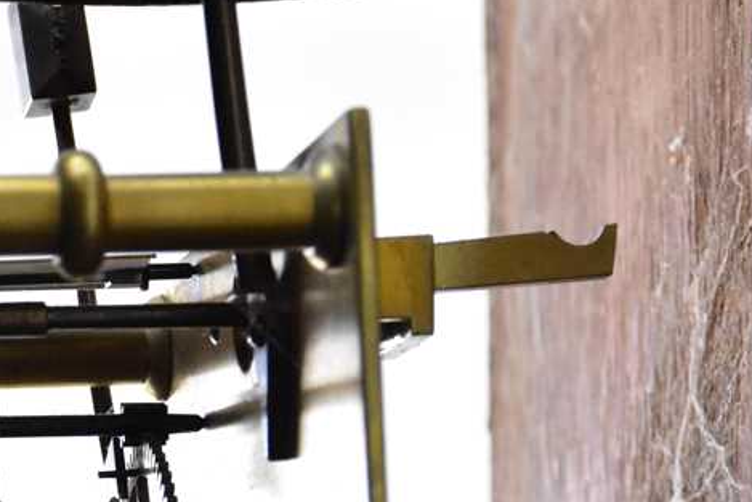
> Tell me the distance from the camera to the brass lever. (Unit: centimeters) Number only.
63.4
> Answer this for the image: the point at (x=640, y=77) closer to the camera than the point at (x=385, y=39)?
Yes
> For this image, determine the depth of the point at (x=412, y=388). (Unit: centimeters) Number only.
89.0
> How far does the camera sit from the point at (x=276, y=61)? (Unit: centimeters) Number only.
90.9
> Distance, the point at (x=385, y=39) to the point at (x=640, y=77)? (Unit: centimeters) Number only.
16.0
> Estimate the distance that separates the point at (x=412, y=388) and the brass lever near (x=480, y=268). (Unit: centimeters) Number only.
25.6
